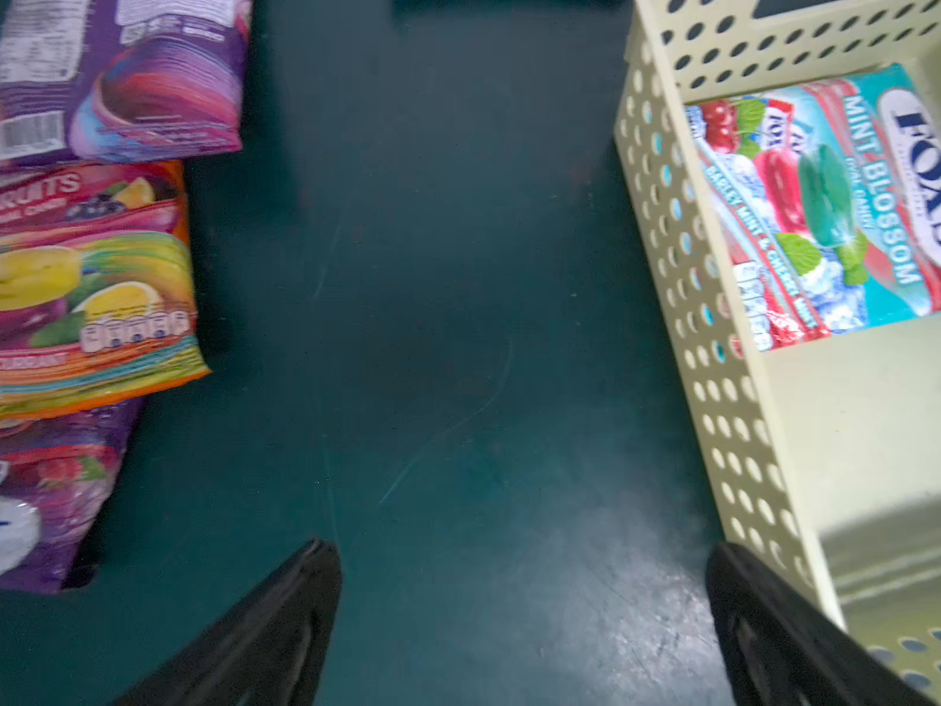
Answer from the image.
Q1. fingertips to the basket at x=896, y=447, forward component along the gripper's axis only?
[A] 6.3 cm [B] 9.5 cm [C] 14.4 cm [D] 4.2 cm
A1. B

Q2. Tell me whether the basket at x=896, y=447 is left or right of the end effector.
[A] right [B] left
A2. A

Q3. Align with the purple bag at x=116, y=79: left or right?
[A] left [B] right
A3. A

Q4. Tell me the along-axis distance from the gripper's tips to the purple bag at x=116, y=79.
[A] 17.8 cm [B] 32.0 cm
A4. A

Q5. how much up/down does the arm need to go, in the end effector's frame, to face the purple bag at x=116, y=79 straight on
[A] 11.0 cm down [B] 11.0 cm up
A5. B

